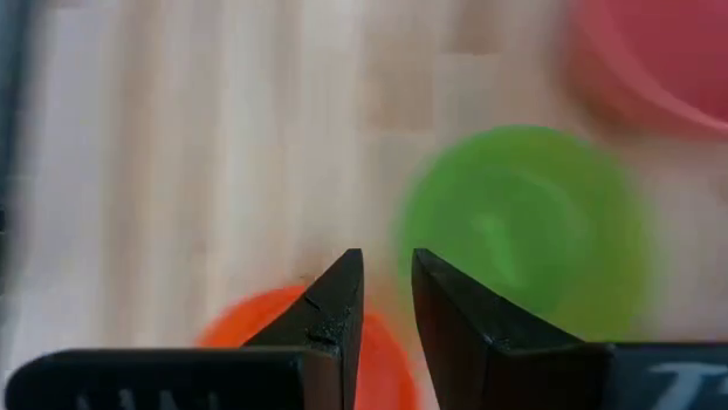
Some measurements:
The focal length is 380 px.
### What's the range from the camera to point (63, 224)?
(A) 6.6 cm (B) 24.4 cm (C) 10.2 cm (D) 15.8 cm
(B) 24.4 cm

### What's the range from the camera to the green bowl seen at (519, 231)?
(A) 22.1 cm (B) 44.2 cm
(A) 22.1 cm

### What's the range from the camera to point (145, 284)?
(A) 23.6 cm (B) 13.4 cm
(A) 23.6 cm

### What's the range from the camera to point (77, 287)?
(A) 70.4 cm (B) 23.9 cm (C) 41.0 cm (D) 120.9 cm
(B) 23.9 cm

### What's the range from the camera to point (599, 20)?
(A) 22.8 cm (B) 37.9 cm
(A) 22.8 cm

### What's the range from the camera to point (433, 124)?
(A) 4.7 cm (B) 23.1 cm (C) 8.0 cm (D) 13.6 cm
(B) 23.1 cm

